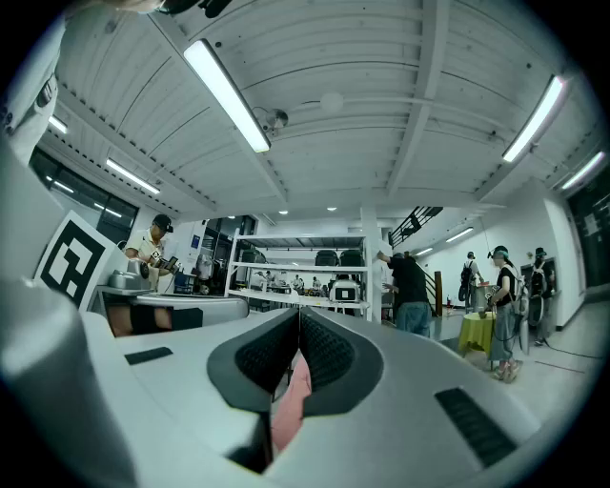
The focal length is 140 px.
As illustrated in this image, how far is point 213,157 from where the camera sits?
70.90 inches

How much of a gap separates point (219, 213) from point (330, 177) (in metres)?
2.74

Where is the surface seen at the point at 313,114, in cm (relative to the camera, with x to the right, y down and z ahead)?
(10.5, -132.8, 124.1)

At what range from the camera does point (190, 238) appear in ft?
13.77

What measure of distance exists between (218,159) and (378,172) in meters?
2.46

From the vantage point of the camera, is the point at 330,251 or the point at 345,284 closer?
the point at 345,284

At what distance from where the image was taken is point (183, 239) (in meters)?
3.95

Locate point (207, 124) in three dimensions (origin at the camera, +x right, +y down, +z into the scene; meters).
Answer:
(-1.139, -1.378, 1.244)

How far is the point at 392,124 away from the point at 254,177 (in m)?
2.13

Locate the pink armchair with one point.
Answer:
[288, 405]

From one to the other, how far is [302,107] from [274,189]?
1.37 m

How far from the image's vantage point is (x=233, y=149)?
167.5cm

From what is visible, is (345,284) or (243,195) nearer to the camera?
(345,284)

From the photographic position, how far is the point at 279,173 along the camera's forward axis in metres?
2.23

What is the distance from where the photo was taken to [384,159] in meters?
1.70

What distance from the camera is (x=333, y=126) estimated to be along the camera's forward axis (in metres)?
1.35

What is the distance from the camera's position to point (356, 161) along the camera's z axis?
1833 millimetres

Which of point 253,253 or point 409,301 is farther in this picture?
point 253,253
